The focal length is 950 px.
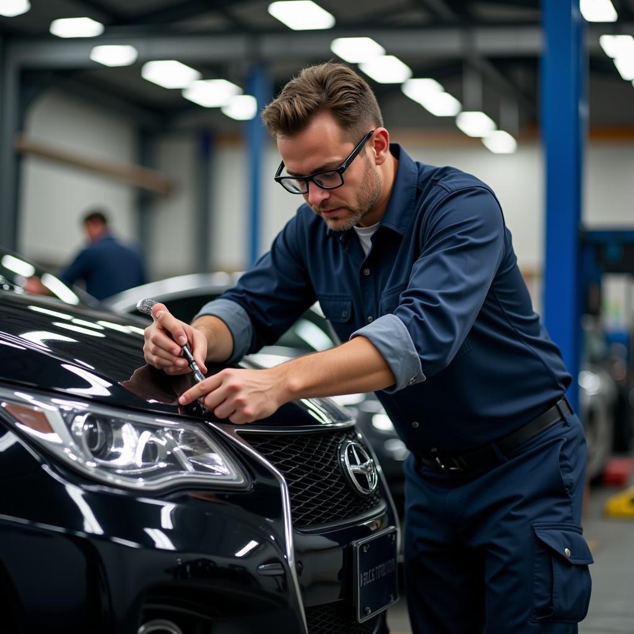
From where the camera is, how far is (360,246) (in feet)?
6.55

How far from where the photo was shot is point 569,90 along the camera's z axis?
528 cm

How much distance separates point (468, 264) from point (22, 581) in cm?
89

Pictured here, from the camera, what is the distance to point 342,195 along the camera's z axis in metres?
1.79

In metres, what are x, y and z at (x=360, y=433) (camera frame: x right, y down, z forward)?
(0.10, 0.26, 2.11)

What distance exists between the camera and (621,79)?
1381cm

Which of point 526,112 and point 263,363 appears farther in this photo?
point 526,112

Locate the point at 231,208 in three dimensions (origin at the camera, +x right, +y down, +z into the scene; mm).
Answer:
(-1605, -2048, 17953)

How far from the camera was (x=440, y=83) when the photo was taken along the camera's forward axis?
14297mm

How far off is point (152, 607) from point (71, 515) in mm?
188

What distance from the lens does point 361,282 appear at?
199 cm

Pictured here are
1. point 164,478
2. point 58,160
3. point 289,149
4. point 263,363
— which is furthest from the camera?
point 58,160

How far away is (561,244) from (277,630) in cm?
405

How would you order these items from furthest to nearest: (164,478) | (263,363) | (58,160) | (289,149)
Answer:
(58,160) > (263,363) > (289,149) > (164,478)

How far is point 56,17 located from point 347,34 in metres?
4.06

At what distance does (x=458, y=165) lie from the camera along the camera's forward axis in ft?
55.2

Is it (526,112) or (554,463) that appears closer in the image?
(554,463)

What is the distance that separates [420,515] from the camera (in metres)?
2.07

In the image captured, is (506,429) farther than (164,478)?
Yes

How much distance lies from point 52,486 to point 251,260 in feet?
31.8

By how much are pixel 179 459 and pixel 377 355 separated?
36cm

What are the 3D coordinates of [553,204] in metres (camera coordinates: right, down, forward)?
(1.30, -0.62, 5.26)

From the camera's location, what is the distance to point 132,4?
1143 centimetres
